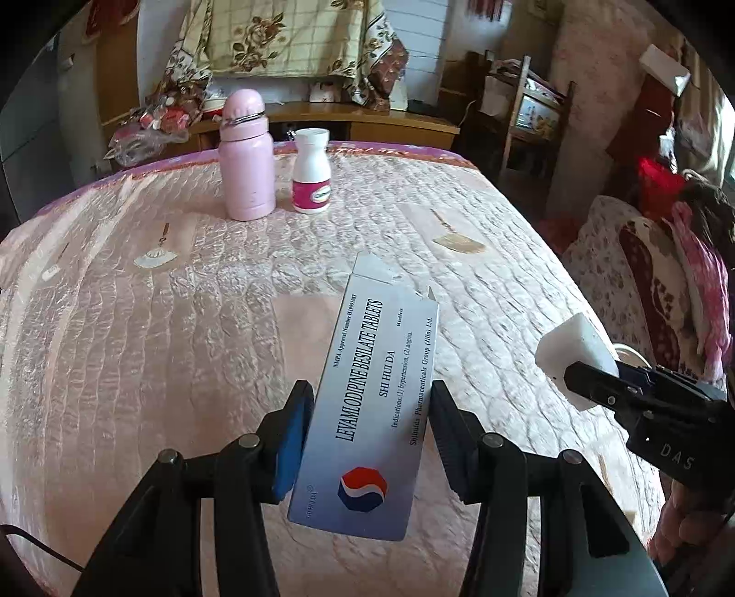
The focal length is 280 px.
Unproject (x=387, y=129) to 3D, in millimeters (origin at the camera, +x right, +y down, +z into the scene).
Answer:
(97, -876, 1123)

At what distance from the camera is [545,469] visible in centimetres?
6.4

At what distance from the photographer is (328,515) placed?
8.0 centimetres

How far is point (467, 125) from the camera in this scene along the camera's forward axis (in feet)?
4.14

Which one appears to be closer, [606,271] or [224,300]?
[224,300]

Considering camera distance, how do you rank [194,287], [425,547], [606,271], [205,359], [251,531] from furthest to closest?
[606,271] > [194,287] > [205,359] > [425,547] > [251,531]

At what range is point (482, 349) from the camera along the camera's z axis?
0.777 ft

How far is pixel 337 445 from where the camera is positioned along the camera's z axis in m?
0.09

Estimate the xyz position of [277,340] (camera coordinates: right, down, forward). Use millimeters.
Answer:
(-72, 20, 220)

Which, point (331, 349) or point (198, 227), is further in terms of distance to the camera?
point (198, 227)

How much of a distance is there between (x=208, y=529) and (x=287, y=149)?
0.64 meters

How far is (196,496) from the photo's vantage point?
0.06 meters

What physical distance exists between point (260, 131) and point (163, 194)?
0.27m

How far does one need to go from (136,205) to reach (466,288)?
543mm

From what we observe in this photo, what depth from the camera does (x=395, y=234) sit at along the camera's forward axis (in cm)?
33.1

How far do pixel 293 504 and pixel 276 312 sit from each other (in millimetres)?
180

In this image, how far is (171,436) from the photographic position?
0.15 meters
